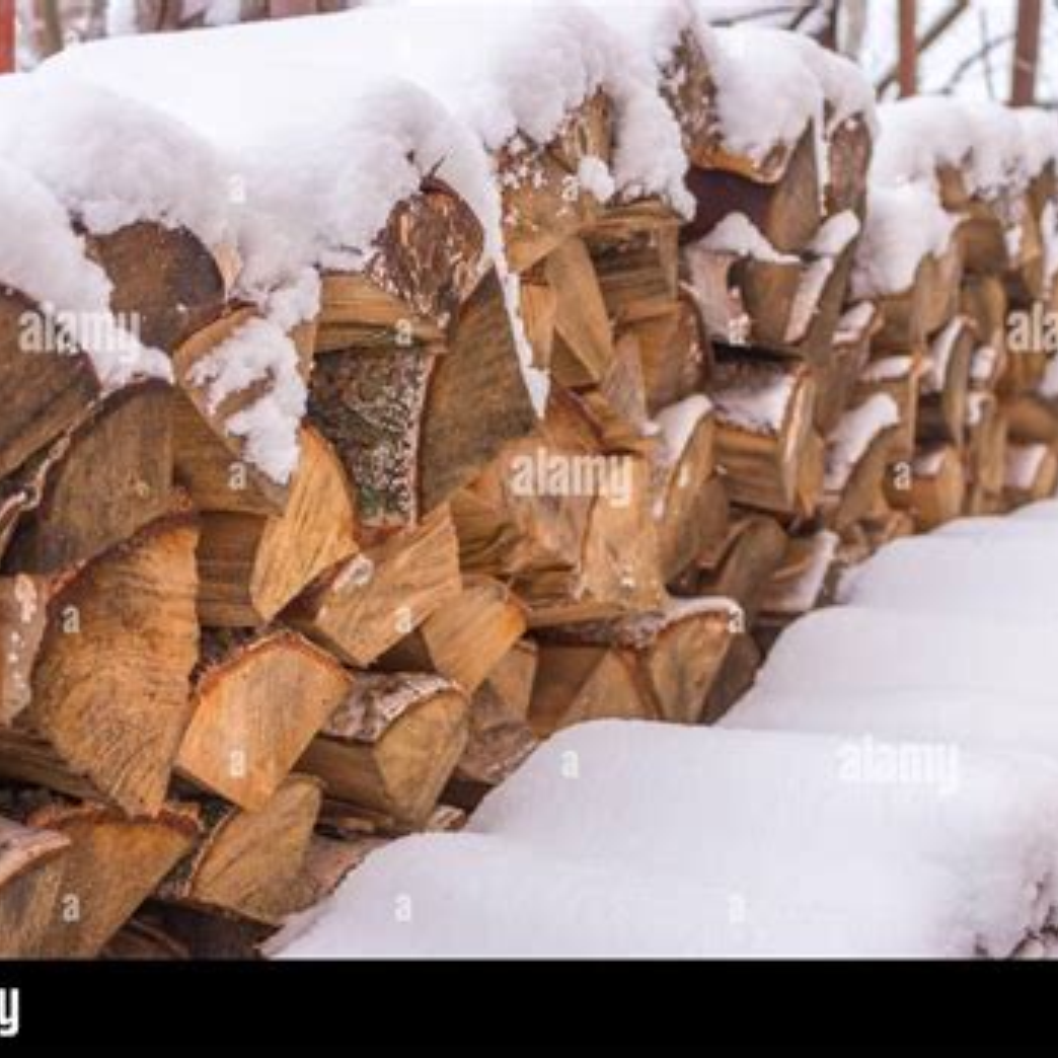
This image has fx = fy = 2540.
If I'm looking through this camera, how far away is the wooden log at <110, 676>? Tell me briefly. 1.53 m.
